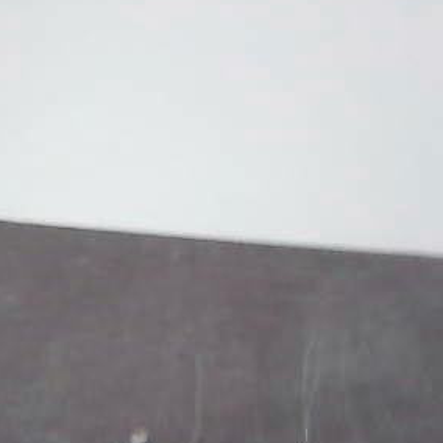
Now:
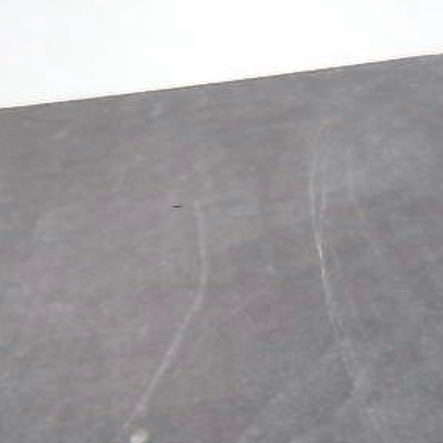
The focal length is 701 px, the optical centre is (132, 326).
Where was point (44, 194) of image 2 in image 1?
[58, 317]
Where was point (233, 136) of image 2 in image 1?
[240, 297]
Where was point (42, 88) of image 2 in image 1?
[72, 213]
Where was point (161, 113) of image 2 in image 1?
[177, 259]
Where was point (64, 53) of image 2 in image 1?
[99, 188]
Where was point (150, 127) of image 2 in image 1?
[165, 271]
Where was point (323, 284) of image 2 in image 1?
out of view
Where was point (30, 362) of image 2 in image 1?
out of view
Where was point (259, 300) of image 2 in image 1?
out of view
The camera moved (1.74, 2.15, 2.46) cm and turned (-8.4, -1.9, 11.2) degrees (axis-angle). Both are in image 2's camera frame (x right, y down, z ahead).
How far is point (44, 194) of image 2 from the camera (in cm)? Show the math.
Match in image 1: (58, 317)
Lens distortion: small
Without the rotation = (58, 317) rotated by (8.4, 1.9, -11.2) degrees = (70, 227)
Disparity in y = 227 - 194 = 33 px
Pixels from centre = 227 - 326 = -99 px
Depth = (focal length * move down - pixels from centre * move ahead) / disparity = (701 * 2.15 - (-99) * 2.46) / 33 = (1507.15 - (-243.54)) / 33 = 1750.69 / 33 = 53.1 cm
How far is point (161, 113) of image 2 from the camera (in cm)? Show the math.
Match in image 1: (177, 259)
Lens distortion: small
Without the rotation = (177, 259) rotated by (8.4, 1.9, -11.2) degrees = (177, 143)
Disparity in y = 143 - 113 = 30 px
Pixels from centre = 143 - 326 = -183 px
Depth = (focal length * move down - pixels from centre * move ahead) / disparity = (701 * 2.15 - (-183) * 2.46) / 30 = (1507.15 - (-450.18)) / 30 = 1957.33 / 30 = 65.2 cm
